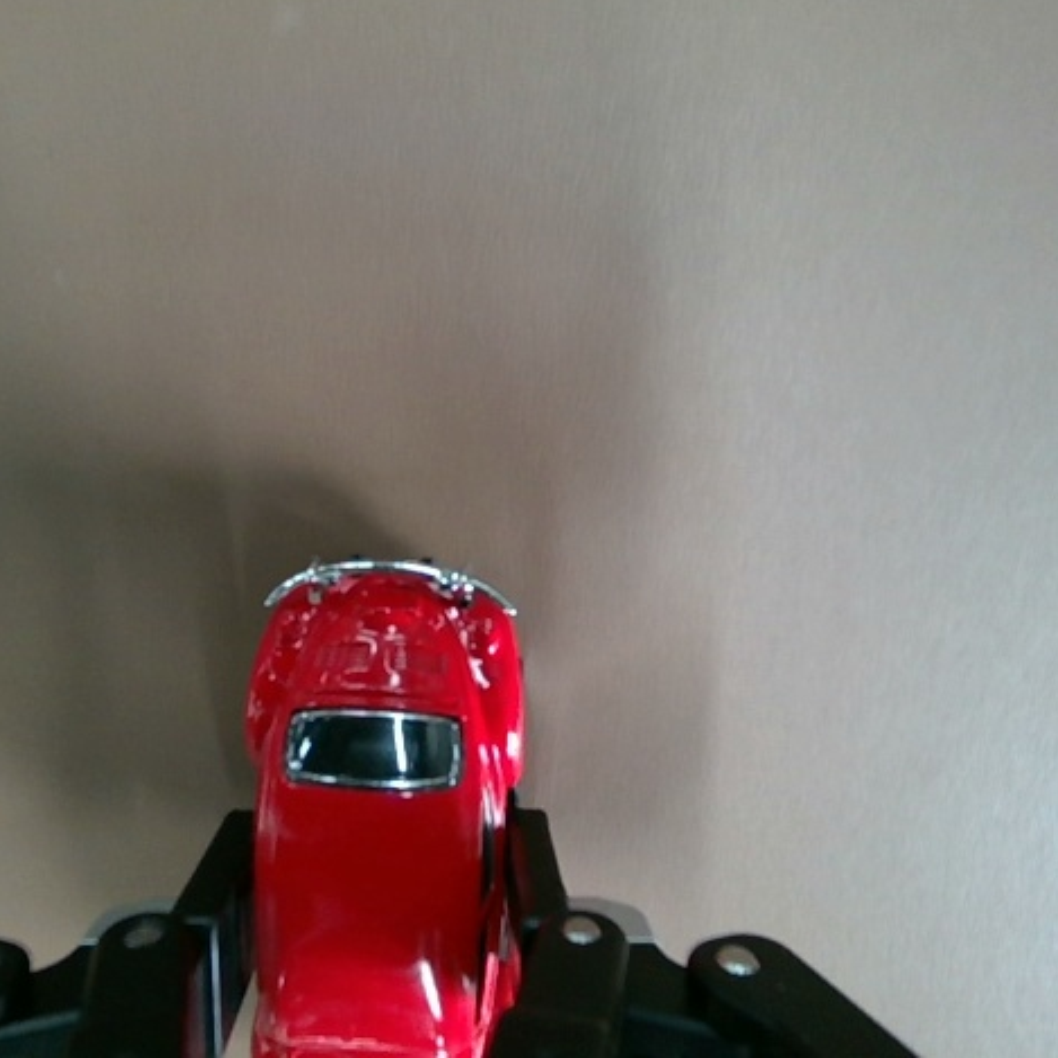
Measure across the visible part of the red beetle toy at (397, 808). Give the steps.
Real span ≈ 3.7 cm
Edge pixels: (256, 808), (506, 808)
Span in pixels = 506 - 256 = 250 px
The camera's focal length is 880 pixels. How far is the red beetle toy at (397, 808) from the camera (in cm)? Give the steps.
Distance = focal length × real span / span in pixels = 880 × 3.7 / 250 = 13.0 cm
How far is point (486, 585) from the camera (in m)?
0.145
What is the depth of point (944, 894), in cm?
15.1
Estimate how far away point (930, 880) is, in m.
0.150
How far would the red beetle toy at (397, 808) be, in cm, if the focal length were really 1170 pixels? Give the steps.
Distance = focal length × real span / span in pixels = 1170 × 3.7 / 250 = 17.3 cm
